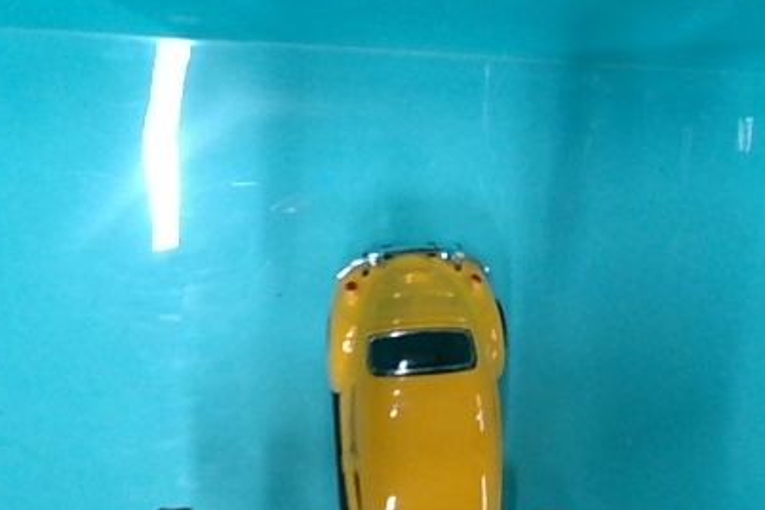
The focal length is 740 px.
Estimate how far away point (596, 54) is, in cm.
19.3
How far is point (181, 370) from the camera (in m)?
0.21
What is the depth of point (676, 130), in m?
0.20
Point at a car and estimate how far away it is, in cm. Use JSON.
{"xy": [417, 444], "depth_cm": 17.1}
